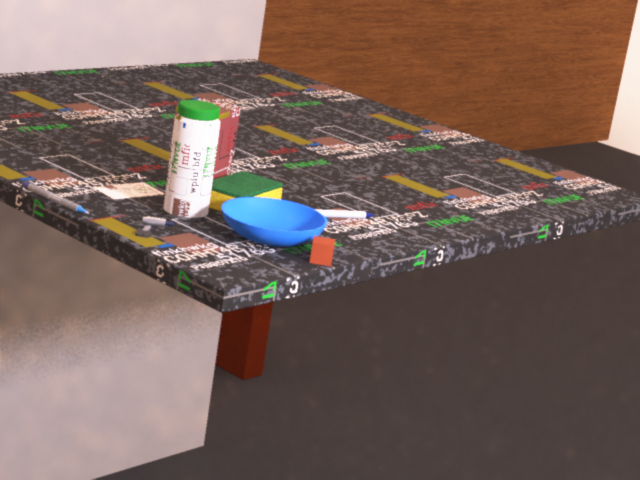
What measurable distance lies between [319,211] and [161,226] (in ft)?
0.83

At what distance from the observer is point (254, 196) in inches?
83.70

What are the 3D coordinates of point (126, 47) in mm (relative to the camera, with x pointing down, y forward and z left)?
(-360, 2886, 361)

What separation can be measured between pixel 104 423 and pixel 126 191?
1127 millimetres

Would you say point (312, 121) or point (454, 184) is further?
point (312, 121)

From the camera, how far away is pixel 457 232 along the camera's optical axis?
86.66 inches

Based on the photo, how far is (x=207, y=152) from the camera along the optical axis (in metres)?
2.04

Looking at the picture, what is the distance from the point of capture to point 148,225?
6.602 ft

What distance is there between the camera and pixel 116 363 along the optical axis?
3136 millimetres

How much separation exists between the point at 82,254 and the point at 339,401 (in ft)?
3.30

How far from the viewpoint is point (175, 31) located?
296.3cm

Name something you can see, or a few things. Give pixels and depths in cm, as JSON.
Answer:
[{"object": "jar", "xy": [192, 160], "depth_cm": 203.4}, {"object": "card", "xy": [128, 190], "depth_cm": 215.1}]

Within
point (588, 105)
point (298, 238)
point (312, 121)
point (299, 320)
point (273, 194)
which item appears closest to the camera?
point (298, 238)

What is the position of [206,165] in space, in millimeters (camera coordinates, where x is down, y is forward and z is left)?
(-99, 2045, 150)

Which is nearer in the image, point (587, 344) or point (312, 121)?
point (312, 121)

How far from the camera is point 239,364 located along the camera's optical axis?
12.439 ft

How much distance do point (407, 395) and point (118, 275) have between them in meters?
1.06

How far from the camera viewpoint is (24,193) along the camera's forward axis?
2.08 m
